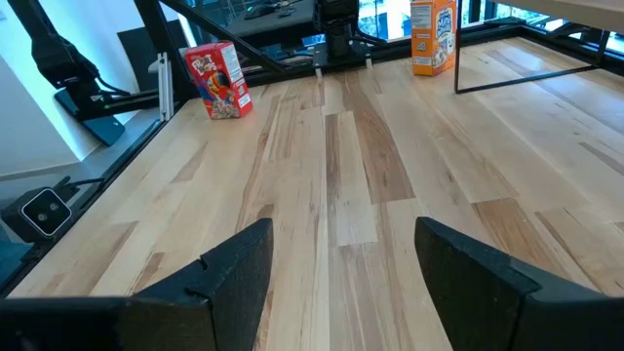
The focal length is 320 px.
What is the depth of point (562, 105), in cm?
39.6
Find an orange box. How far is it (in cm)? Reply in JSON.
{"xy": [430, 28], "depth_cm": 51.2}
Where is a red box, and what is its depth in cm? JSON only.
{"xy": [211, 58], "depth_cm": 52.0}
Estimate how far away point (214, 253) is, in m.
0.078
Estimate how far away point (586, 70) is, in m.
0.462
